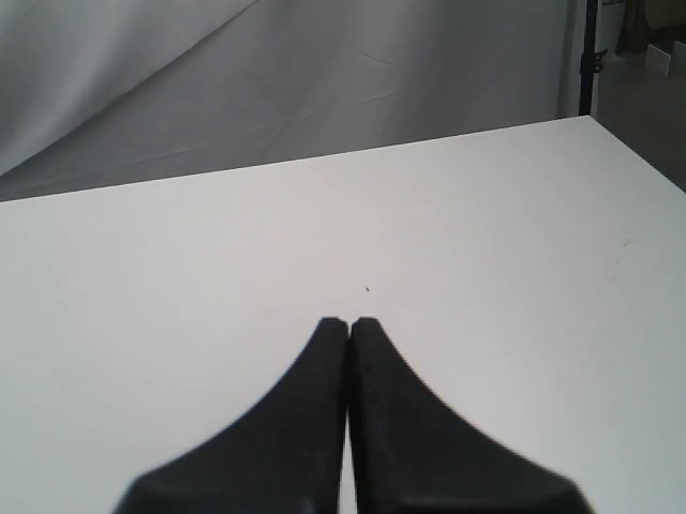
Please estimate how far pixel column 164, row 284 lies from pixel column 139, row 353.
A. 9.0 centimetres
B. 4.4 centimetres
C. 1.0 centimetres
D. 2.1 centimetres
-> A
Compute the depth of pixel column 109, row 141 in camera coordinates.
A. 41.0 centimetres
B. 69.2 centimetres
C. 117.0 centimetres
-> C
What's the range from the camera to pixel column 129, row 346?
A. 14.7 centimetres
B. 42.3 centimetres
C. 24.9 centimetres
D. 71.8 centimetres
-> B
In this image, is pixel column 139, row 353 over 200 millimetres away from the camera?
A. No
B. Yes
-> B
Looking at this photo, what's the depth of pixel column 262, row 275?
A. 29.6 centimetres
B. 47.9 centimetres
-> B
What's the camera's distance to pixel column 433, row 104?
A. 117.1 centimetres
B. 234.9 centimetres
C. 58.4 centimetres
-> A
